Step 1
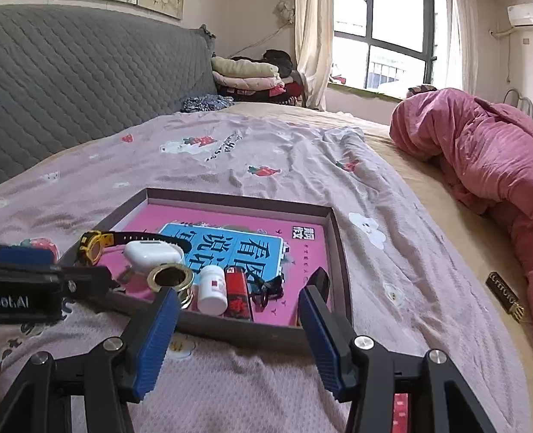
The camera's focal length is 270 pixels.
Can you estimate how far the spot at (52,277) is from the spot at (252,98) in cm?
around 198.8 cm
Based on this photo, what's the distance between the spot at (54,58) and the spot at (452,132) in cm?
around 127.8 cm
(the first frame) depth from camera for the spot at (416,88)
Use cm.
around 237.2 cm
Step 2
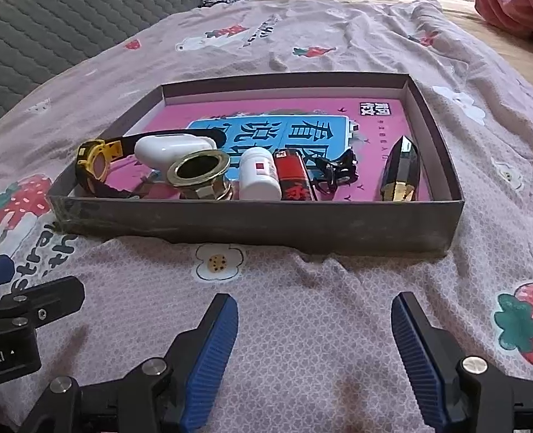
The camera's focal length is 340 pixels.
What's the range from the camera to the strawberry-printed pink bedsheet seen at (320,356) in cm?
around 15.4 cm
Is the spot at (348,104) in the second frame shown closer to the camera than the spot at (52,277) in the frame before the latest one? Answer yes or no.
no
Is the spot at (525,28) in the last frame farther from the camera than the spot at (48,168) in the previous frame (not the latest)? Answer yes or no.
yes
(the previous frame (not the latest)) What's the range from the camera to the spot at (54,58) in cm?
around 52.6 cm
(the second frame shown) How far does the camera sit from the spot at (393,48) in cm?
around 52.0 cm
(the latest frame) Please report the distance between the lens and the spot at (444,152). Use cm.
around 20.4 cm
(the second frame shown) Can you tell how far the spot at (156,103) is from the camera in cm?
around 38.7 cm
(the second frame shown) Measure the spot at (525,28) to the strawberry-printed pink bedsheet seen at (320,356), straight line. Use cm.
around 99.3 cm
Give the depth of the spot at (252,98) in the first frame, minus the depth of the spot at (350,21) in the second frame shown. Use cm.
126.1 cm
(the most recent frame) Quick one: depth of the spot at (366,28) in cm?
around 57.9 cm
